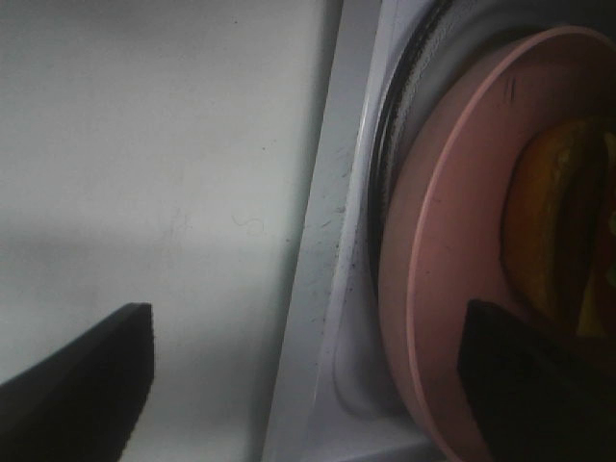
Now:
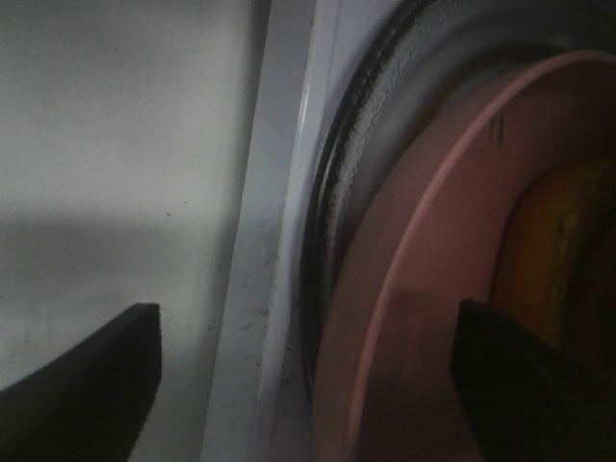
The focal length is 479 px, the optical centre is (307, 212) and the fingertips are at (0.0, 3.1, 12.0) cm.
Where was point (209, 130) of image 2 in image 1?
[292, 87]
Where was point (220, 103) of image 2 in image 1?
[301, 66]
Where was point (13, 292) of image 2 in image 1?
[165, 192]
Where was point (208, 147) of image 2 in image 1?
[291, 100]
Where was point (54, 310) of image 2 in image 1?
[189, 210]
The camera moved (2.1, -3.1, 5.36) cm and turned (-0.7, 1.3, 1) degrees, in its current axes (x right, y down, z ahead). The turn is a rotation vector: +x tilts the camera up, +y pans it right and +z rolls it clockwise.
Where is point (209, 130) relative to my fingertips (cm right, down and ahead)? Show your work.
Match in image 1: (292, 87)
Lens distortion: small
Without the rotation = (292, 87) rotated by (0.7, -1.3, -1) degrees = (279, 81)
Parallax in x = 279 - 209 = 70 px
Pixels from centre = 279 - 307 = -28 px
Depth = (focal length × move right - pixels from centre × move ahead) / parallax = (479 × 2.1 - (-28) × 5.36) / 70 = (1005.9 - (-150.08)) / 70 = 1155.98 / 70 = 16.5 cm
Right of the camera = (x - centre x) × depth / focal length = (209 - 307) × 16.5 / 479 = -3.4 cm
Down from the camera = (y - centre y) × depth / focal length = (130 - 212) × 16.5 / 479 = -2.8 cm
Offset = (right, down, depth) - fingertips = (-3.4, -2.8, 16.5) - (0.0, 3.1, 12.0) = (-3.4, -5.9, 4.5) cm
Would closing now pinch that exact spot? no
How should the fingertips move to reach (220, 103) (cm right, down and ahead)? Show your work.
Match in image 1: (301, 66)
Lens distortion: small
Without the rotation = (301, 66) rotated by (0.7, -1.3, -1) degrees = (287, 60)
Parallax in x = 287 - 220 = 67 px
Pixels from centre = 287 - 307 = -20 px
Depth = (focal length × move right - pixels from centre × move ahead) / parallax = (479 × 2.1 - (-20) × 5.36) / 67 = (1005.9 - (-107.2)) / 67 = 1113.1 / 67 = 16.6 cm
Right of the camera = (x - centre x) × depth / focal length = (220 - 307) × 16.6 / 479 = -3.0 cm
Down from the camera = (y - centre y) × depth / focal length = (103 - 212) × 16.6 / 479 = -3.8 cm
Offset = (right, down, depth) - fingertips = (-3.0, -3.8, 16.6) - (0.0, 3.1, 12.0) = (-3.0, -6.9, 4.6) cm
Would closing now pinch that exact spot? no
